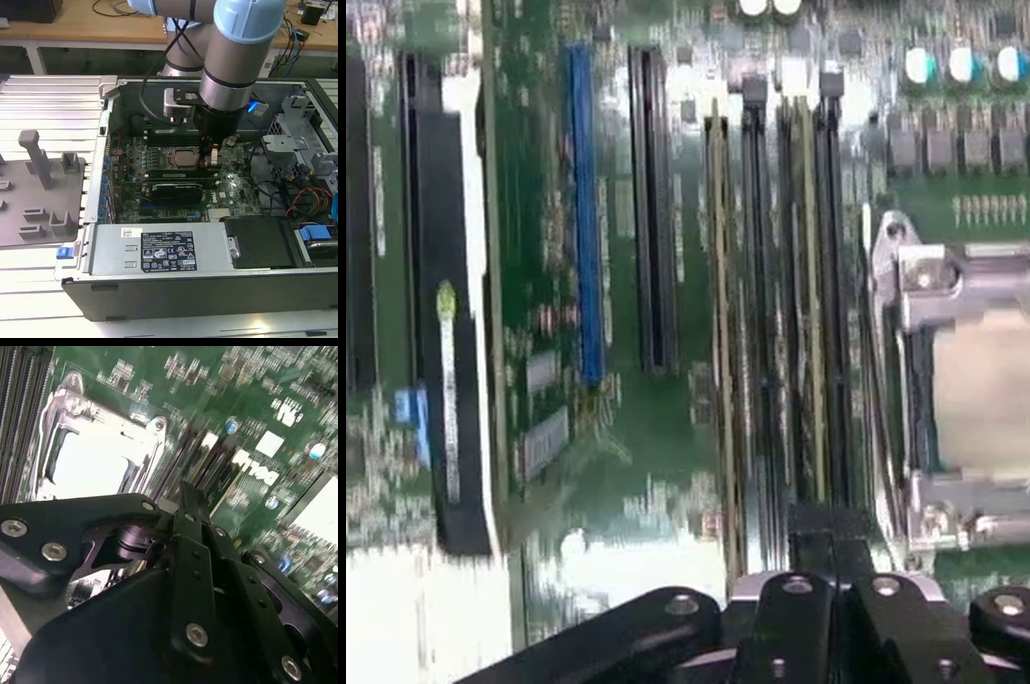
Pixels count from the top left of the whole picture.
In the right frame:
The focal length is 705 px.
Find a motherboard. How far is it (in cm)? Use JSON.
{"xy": [538, 419], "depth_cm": 14.1}
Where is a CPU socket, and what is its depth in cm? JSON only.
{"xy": [1005, 392], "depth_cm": 19.4}
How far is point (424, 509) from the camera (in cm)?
18.9
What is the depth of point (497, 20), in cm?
12.8
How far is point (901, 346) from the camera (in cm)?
19.5
